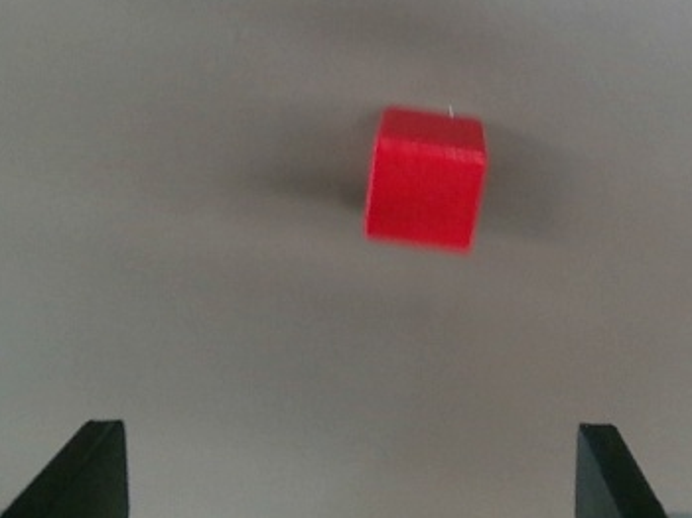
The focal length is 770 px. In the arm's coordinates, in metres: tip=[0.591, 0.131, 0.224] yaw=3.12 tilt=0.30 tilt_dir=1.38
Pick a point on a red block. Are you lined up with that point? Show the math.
Red block: at (428, 162)
Where the gripper would land: (398, 141)
Gap right in the picture ≈ 0.013 m
Gap up in the picture ≈ -0.008 m
Picture right, in the arm's axes = (cos(yaw), sin(yaw)) = (cos(3.12), sin(3.12)) = (-1.000, 0.022)
Picture up, in the arm's axes = (-sin(yaw), cos(yaw)) = (-0.022, -1.000)
Move = gap right × picture right + gap up × picture up = 0.013 × (-1.000, 0.022) + (-0.008) × (-0.022, -1.000) = (-0.013, 0.008) m
New position = tip + move = (0.591, 0.131) + (-0.013, 0.008) = (0.578, 0.139) m
Length of the move = √((-0.013)² + 0.008²) = 0.015 m
Lined up (within 0.02 m)? 0.015 < 0.02, so yes
